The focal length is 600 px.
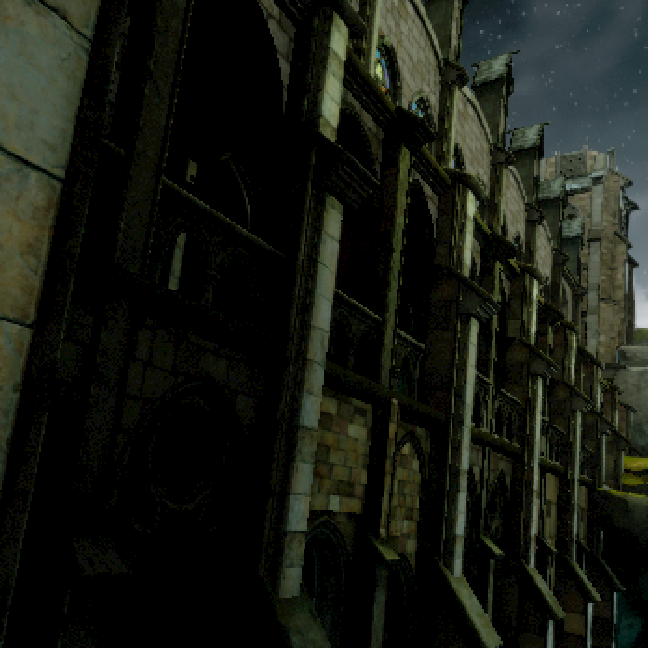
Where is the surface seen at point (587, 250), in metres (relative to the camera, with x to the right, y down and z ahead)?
(18.41, -4.97, 46.31)

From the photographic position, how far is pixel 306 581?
1303 cm

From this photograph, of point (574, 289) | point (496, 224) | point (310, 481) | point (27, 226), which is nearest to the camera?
point (27, 226)

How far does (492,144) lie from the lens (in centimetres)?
2773

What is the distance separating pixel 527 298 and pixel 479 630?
416 inches

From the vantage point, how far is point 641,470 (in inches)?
1378

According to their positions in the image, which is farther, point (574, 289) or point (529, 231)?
point (574, 289)

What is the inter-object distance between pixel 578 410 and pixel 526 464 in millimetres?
6738

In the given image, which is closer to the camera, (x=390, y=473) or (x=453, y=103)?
(x=390, y=473)

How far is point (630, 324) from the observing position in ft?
158

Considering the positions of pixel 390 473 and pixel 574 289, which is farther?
pixel 574 289

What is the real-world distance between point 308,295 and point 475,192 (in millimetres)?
7772

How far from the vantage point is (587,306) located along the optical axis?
44590 millimetres

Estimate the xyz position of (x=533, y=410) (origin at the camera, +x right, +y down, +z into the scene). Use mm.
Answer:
(5857, 2584, 17963)

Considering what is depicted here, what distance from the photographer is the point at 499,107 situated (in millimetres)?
28129

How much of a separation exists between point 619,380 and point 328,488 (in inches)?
1475

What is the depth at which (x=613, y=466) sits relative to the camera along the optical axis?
107ft

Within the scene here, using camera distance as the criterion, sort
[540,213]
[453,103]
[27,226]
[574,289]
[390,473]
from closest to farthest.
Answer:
[27,226] < [390,473] < [453,103] < [540,213] < [574,289]

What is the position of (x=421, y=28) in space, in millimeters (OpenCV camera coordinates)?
(3086, -9819, 21551)

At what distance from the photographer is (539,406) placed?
18.2 m

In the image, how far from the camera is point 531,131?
34.1m

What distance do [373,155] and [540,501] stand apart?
539 inches

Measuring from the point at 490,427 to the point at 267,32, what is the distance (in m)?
11.0
